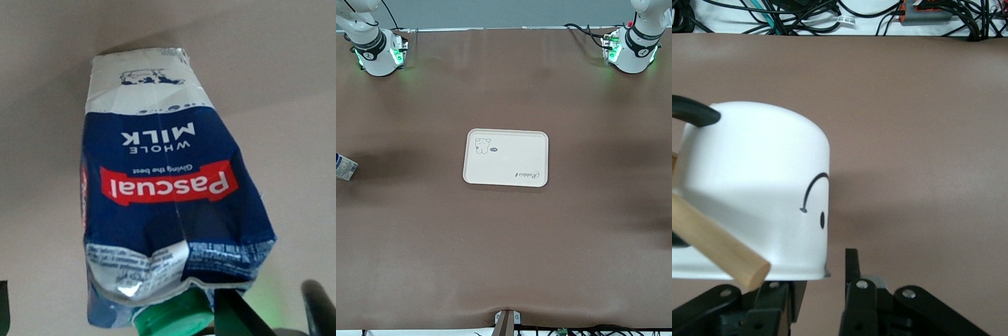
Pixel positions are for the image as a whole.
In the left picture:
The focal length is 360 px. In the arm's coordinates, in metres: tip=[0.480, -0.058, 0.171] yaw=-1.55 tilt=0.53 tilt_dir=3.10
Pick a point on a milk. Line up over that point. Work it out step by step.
Milk: pixel (161, 190)
Spot straight below the gripper: (113, 284)
Gap right in the image: about 0.021 m
Gap up in the image: about 0.052 m
Image right, in the arm's axes = (cos(yaw), sin(yaw)) = (cos(-1.55), sin(-1.55)) = (0.021, -1.000)
Image up, in the arm's axes = (-sin(yaw), cos(yaw)) = (1.000, 0.021)
Move = gap right * image right + gap up * image up = 0.021 * (0.021, -1.000) + 0.052 * (1.000, 0.021) = (0.052, -0.020) m
New position = tip + move = (0.480, -0.058) + (0.052, -0.020) = (0.532, -0.078) m
Distance to move = sqrt(0.052^2 + (-0.020)^2) = 0.056 m
Lined up to begin with (within 0.02 m)? 0.056 >= 0.02, so no
